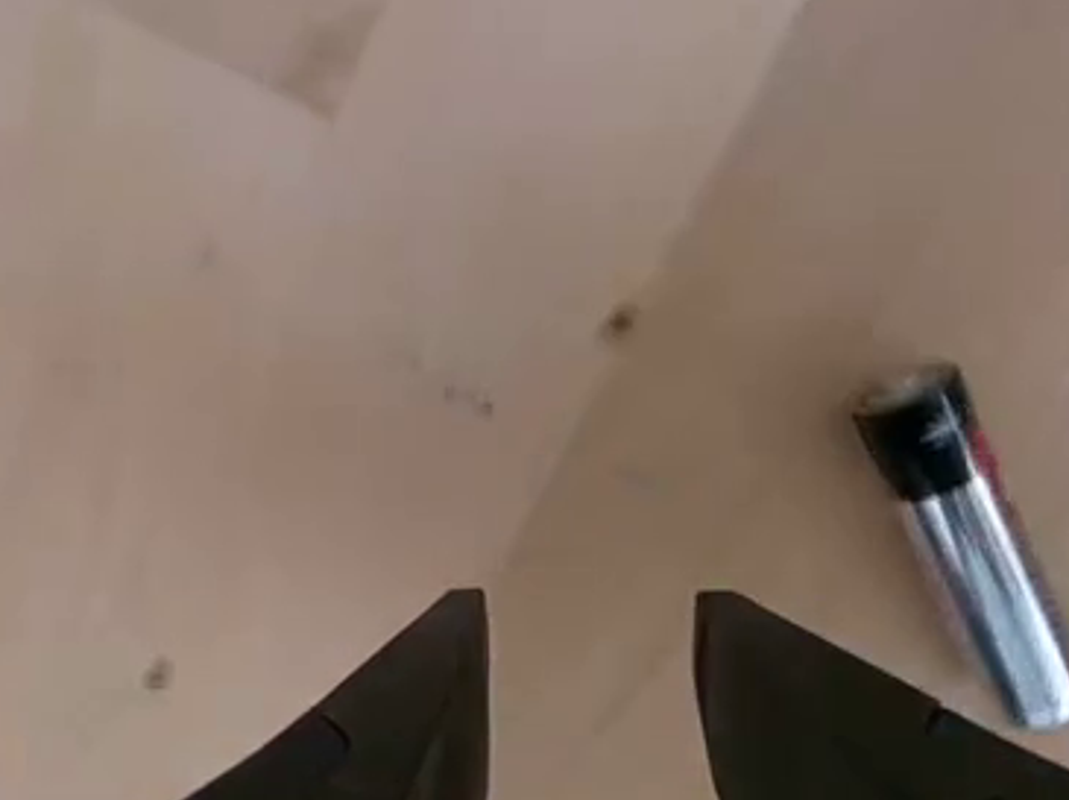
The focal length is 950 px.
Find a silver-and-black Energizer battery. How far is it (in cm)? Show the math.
Location: (918, 420)
Opposite edges: (930, 571), (1022, 532)
Apparent size = sqrt((1022 - 930)**2 + (571 - 532)**2) = 100 px
Real size ~ 1.3 cm
Distance from the camera = focal length * real size / apparent size = 950 * 1.3 / 100 = 12.3 cm
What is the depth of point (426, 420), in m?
0.13
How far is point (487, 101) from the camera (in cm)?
12.1
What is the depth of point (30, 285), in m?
0.13
